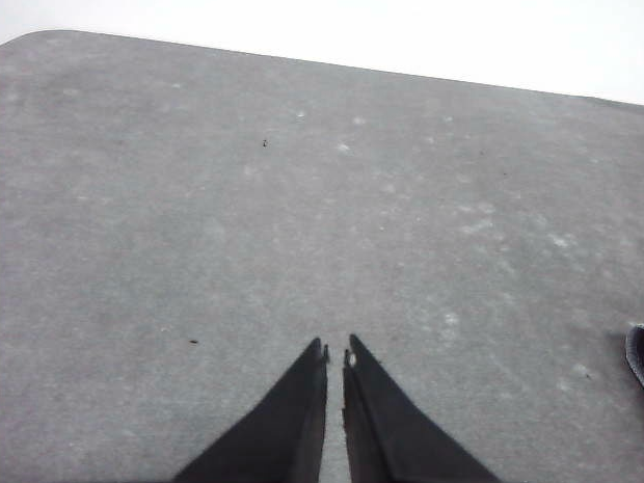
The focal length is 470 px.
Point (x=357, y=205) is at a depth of 39 centimeters.
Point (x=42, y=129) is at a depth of 43 centimeters.
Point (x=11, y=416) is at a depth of 21 centimeters.
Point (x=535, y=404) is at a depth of 25 centimeters.
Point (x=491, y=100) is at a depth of 66 centimeters.
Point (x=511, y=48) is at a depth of 66 centimeters.
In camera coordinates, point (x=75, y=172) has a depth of 38 centimeters.
